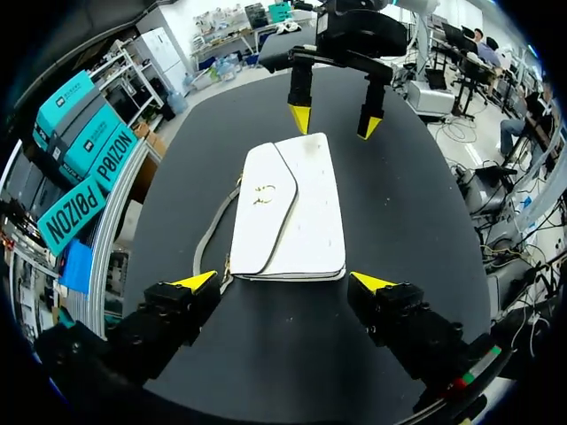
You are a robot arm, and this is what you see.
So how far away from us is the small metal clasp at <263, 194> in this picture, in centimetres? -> Roughly 23.9 cm
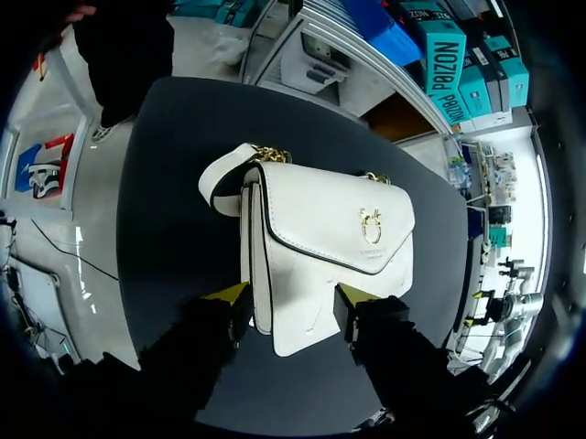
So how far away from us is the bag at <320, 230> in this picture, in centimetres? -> Roughly 12.6 cm
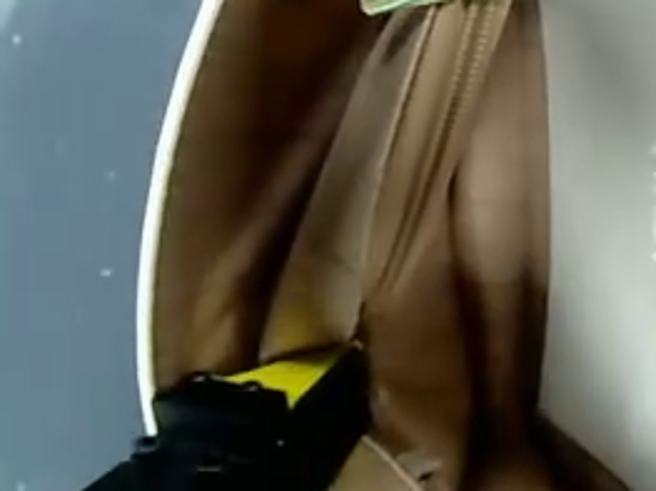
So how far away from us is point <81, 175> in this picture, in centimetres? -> Roughly 22.1 cm
